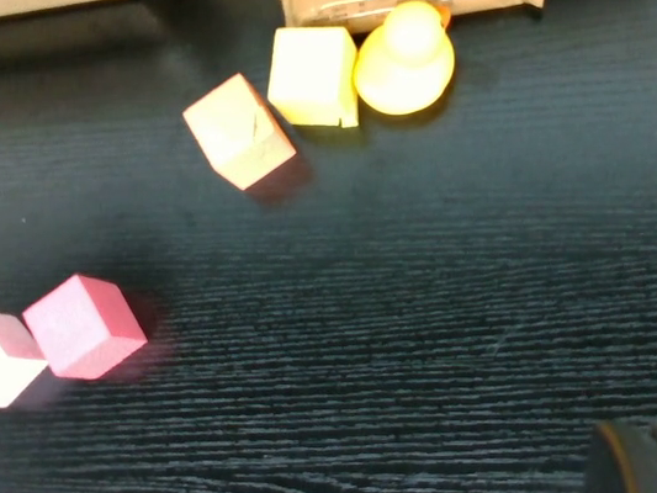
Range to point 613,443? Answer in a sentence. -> In this image, the depth of point 613,443 is roughly 10 centimetres.
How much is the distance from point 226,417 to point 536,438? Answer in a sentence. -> Taking depth into account, point 226,417 and point 536,438 are 15 centimetres apart.
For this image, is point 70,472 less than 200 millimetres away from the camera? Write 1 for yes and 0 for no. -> 0
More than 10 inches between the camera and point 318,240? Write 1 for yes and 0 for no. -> 1
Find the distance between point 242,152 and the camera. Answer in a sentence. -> In camera coordinates, point 242,152 has a depth of 37 centimetres.
